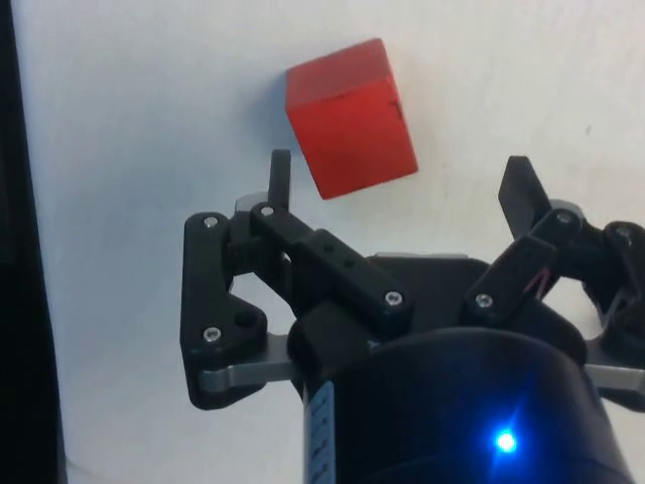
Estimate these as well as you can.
[request] Looking at this photo, what's the depth of the point at [290, 147]?
[reply] Roughly 0.335m
[request] Tell me how far into the scene the point at [45, 321] sits, measured from the camera.
[reply] Roughly 0.403m
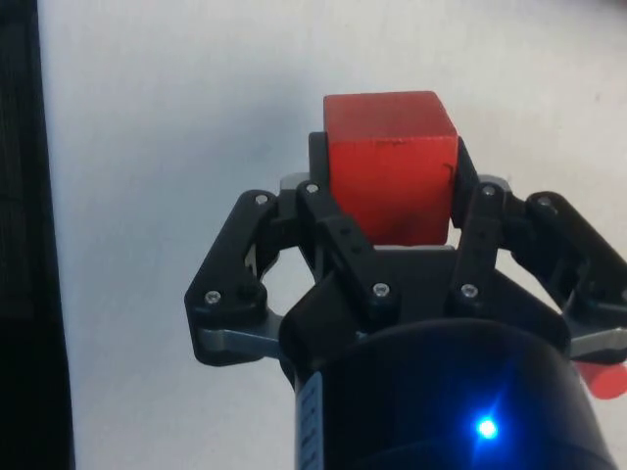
[request] Looking at this photo, what's the depth of the point at [113, 309]?
[reply] Roughly 0.439m
[request] Tell me how far into the scene the point at [128, 355] sits, measured from the camera.
[reply] Roughly 0.460m
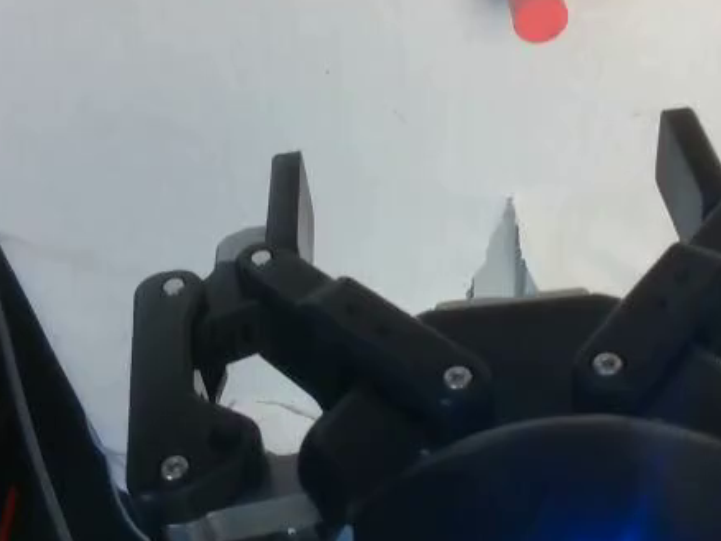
[request] Looking at this photo, what's the depth of the point at [303, 83]?
[reply] Roughly 0.636m
[request] Tell me how far into the scene the point at [519, 20] sits, measured from the camera.
[reply] Roughly 0.537m
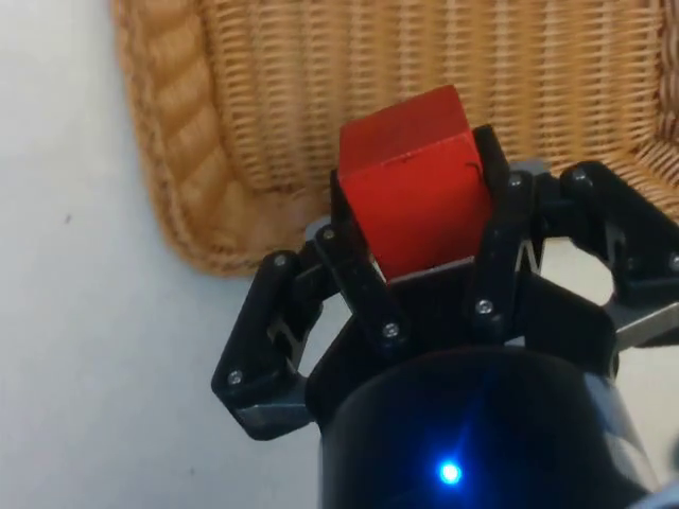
[request] Looking at this photo, what's the depth of the point at [112, 228]?
[reply] Roughly 0.385m
[request] Tell me how far into the scene the point at [214, 423] sits, measured from the camera.
[reply] Roughly 0.432m
